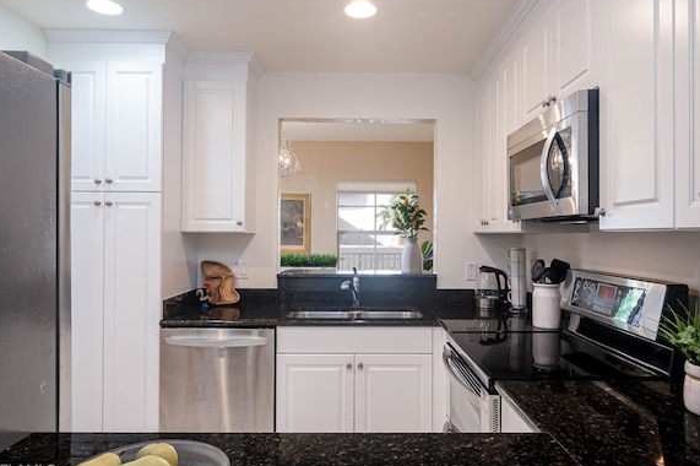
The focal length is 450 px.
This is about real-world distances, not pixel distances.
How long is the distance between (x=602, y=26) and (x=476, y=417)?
1.38m

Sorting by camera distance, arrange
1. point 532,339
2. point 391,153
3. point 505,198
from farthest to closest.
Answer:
point 391,153, point 505,198, point 532,339

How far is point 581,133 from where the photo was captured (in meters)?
1.45

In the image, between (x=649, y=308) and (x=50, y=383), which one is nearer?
(x=50, y=383)

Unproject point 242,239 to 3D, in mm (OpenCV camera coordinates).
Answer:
(-720, 44, 3057)

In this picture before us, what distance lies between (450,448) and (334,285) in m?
2.22

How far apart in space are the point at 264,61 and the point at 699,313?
2.55m

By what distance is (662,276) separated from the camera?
5.24ft

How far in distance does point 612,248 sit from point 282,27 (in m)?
1.91

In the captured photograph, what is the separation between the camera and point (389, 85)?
301cm

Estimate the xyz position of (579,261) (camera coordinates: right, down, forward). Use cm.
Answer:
(114, 14, 223)

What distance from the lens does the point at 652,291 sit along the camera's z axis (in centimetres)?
149

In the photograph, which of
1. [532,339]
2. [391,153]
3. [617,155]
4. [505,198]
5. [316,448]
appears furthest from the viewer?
[391,153]

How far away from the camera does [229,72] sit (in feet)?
9.00

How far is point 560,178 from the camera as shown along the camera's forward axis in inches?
61.6

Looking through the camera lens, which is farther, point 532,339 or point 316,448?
point 532,339

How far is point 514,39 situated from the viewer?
2.20 metres

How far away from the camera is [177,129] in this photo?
2677mm

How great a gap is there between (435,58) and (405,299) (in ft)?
5.08

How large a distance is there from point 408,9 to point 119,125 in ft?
5.35

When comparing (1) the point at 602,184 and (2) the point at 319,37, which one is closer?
(1) the point at 602,184

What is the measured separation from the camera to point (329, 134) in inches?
231

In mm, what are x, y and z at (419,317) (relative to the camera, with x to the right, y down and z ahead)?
(418, 500, 2697)
